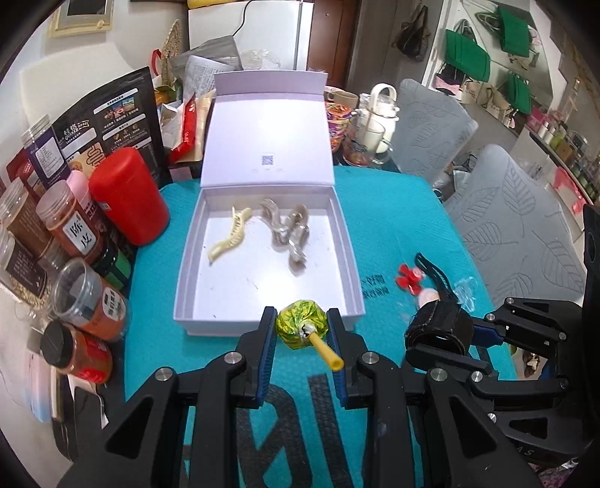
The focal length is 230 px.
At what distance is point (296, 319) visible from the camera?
107mm

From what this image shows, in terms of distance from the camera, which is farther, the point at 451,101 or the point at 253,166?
the point at 451,101

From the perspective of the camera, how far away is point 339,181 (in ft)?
1.46

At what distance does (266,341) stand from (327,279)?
0.809ft

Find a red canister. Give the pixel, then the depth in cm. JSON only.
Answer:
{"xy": [128, 195], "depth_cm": 25.9}

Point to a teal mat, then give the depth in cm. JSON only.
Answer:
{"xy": [394, 210], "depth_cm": 42.2}

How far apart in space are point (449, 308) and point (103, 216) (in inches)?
17.86

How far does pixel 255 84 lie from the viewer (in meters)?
0.36

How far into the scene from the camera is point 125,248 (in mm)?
336

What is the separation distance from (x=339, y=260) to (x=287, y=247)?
8.2 cm

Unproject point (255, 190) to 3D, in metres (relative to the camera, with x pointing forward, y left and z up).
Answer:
(0.358, 0.069, 0.103)

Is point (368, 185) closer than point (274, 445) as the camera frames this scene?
No

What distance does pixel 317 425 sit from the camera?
218mm

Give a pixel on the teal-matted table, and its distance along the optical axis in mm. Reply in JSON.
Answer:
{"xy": [405, 225], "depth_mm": 405}

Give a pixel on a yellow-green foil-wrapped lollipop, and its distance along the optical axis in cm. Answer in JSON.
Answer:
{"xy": [302, 325], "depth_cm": 10.5}

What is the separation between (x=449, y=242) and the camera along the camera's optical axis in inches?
15.39

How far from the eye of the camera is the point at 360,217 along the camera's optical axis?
0.41 m

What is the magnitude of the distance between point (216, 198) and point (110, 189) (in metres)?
0.18

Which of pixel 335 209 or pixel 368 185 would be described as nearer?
pixel 335 209

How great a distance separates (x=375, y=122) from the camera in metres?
0.45

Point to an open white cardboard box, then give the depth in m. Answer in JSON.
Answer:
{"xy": [240, 294], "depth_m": 0.305}

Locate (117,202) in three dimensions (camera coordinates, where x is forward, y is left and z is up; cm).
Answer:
(25.1, 26.2, 7.4)
